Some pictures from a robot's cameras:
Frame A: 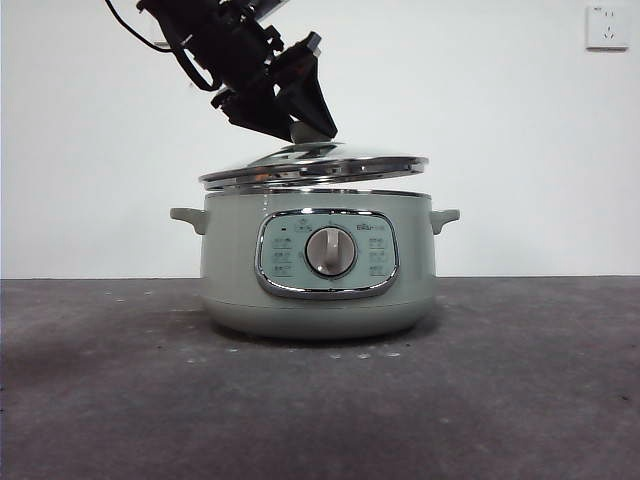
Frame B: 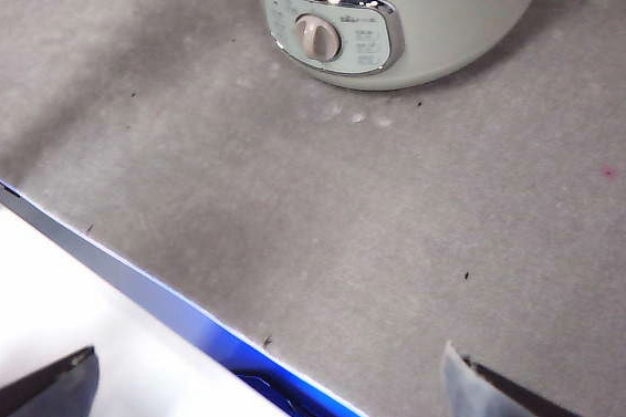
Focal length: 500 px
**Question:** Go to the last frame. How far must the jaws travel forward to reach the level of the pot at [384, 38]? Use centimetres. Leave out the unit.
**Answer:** 28.6

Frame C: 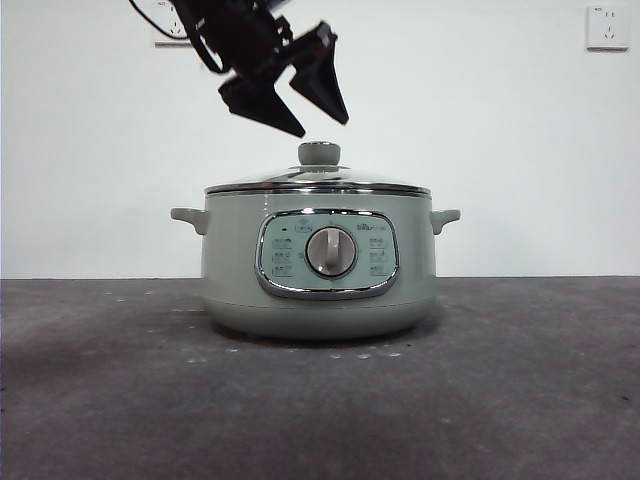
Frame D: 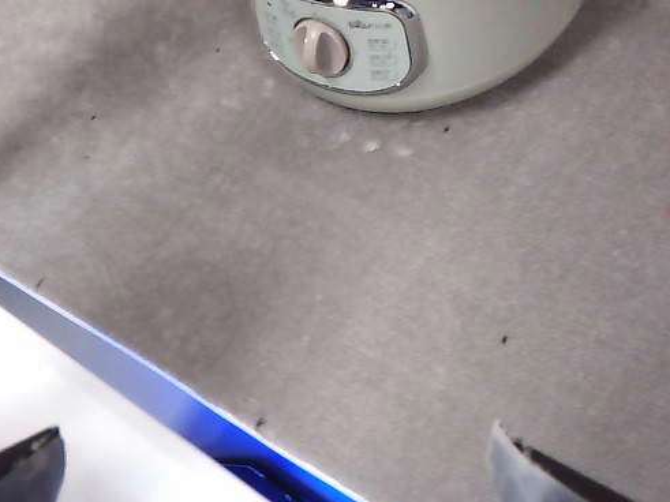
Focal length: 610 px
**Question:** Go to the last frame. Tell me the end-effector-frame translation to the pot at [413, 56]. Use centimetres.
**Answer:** right: 7.7, up: 8.9, forward: 29.3

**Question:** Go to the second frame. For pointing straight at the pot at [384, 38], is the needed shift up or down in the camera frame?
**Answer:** up

